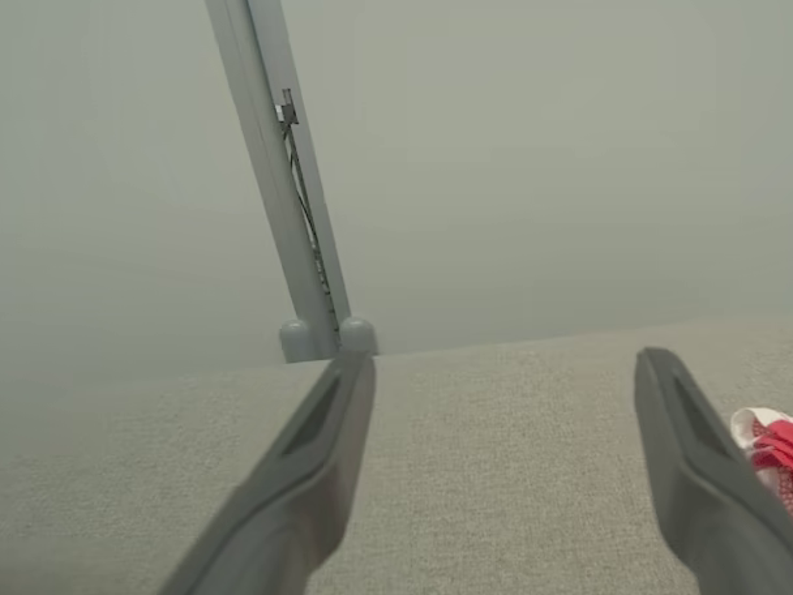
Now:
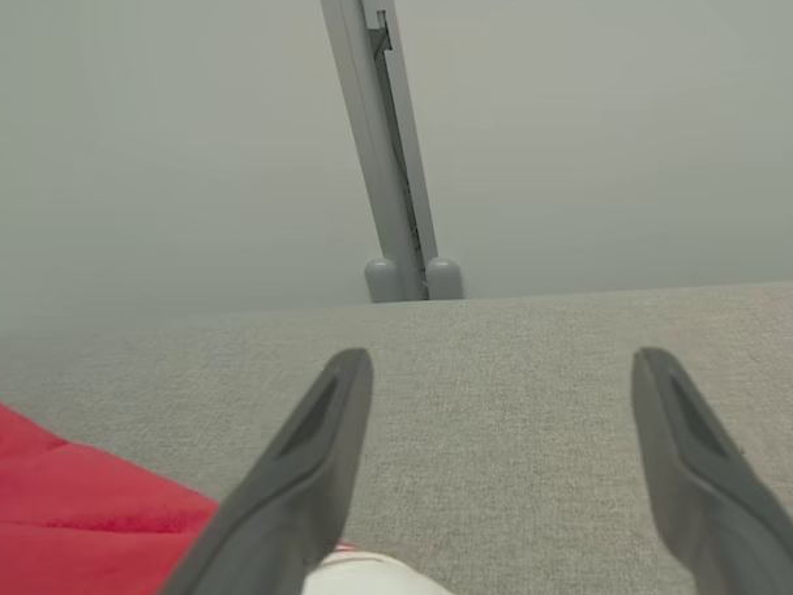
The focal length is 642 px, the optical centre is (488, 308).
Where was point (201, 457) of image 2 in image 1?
[99, 518]
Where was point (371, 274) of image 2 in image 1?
[285, 336]
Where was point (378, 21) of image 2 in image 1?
[284, 98]
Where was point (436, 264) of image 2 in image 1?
[350, 323]
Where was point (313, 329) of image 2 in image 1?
[216, 391]
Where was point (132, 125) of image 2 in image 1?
[40, 197]
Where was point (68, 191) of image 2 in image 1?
out of view
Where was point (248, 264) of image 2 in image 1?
[160, 329]
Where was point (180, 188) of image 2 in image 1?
[89, 257]
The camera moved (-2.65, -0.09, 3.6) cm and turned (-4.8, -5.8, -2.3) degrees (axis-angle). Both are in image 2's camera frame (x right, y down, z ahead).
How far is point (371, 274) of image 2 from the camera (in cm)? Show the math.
In image 1: (285, 336)
Lens distortion: small
Without the rotation = (285, 336) rotated by (4.8, 5.8, 2.3) degrees = (355, 275)
Disparity in x = 355 - 371 = -16 px
Pixels from centre = 355 - 488 = -133 px
Depth = (focal length · move right - pixels from centre · move ahead) / disparity = (642 · (-2.65) - (-133) · 3.6) / (-16) = (-1701.3 - (-478.8)) / (-16) = -1222.5 / (-16) = 76.4 cm
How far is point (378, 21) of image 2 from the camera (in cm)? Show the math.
In image 1: (284, 98)
Lens distortion: small
Without the rotation = (284, 98) rotated by (4.8, 5.8, 2.3) degrees = (358, 36)
Disparity in x = 358 - 378 = -20 px
Pixels from centre = 358 - 488 = -130 px
Depth = (focal length · move right - pixels from centre · move ahead) / disparity = (642 · (-2.65) - (-130) · 3.6) / (-20) = (-1701.3 - (-468)) / (-20) = -1233.3 / (-20) = 61.7 cm
